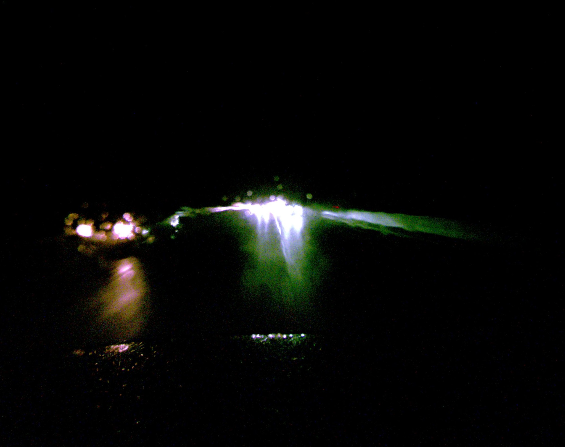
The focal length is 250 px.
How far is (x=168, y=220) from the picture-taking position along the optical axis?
439 inches

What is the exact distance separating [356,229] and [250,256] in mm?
8313

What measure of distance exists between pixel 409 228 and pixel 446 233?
84.5 inches

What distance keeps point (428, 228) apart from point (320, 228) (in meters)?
6.73

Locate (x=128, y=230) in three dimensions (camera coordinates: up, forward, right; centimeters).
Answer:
(-26, 834, -530)

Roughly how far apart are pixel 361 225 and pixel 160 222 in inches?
445

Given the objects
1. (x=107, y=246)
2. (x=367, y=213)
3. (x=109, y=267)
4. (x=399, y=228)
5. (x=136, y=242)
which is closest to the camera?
(x=109, y=267)

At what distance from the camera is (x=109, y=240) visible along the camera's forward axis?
795 centimetres

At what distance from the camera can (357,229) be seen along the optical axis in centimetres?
1424

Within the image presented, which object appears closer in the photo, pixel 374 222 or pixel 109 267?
pixel 109 267

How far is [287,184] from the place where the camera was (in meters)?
3.51

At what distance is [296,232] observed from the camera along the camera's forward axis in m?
13.7

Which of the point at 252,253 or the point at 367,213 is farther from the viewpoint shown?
the point at 367,213

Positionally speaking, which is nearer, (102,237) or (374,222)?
(102,237)

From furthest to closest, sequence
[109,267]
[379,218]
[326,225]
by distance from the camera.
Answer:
[326,225] > [379,218] > [109,267]

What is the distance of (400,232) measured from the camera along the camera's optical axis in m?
11.2

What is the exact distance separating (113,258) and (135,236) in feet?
3.08

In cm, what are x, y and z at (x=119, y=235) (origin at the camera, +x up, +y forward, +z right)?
(-42, 811, -544)

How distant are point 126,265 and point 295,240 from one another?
21.1 feet

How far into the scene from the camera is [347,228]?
14949mm

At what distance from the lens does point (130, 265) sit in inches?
294

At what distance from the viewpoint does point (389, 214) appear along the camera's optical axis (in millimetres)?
13385

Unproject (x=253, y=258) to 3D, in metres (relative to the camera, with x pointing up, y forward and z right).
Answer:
(-1.05, 7.61, -0.89)
